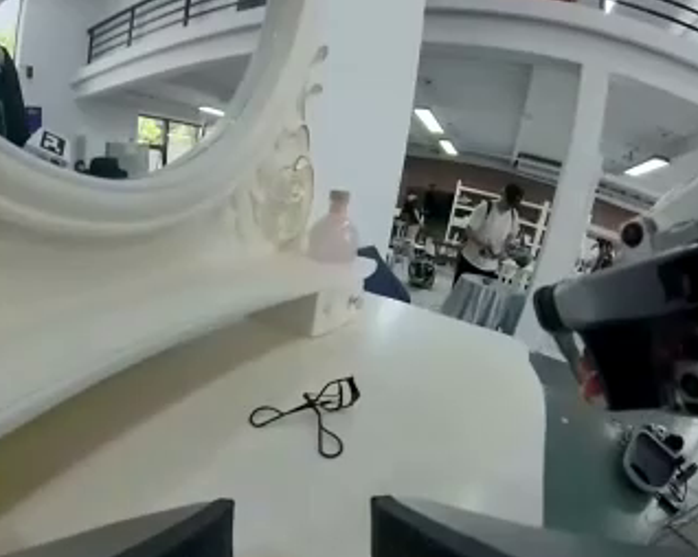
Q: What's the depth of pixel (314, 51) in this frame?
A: Around 45.2 cm.
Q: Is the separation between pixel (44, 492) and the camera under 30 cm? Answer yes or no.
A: yes
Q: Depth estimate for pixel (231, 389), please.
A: Pixel (231, 389) sits about 29.7 cm away.
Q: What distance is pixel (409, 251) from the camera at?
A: That's 524.6 cm.
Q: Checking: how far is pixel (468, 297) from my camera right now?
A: Roughly 299.3 cm from the viewpoint.
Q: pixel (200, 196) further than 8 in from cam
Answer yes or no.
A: yes
